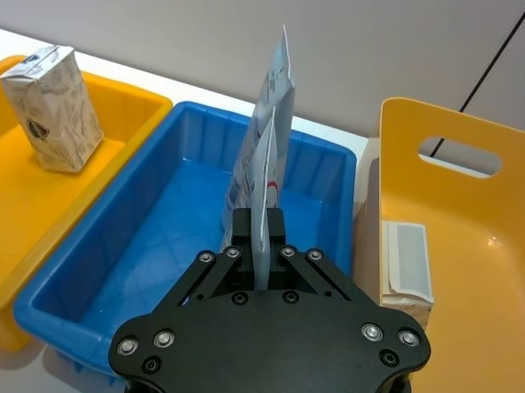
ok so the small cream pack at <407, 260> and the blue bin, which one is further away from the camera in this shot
The blue bin
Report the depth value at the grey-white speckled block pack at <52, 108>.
29.2 cm
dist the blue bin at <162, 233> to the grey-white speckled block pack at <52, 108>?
13.7 cm
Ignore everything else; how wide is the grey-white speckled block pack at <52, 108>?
6.4 cm
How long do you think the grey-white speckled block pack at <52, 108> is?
10.4 cm
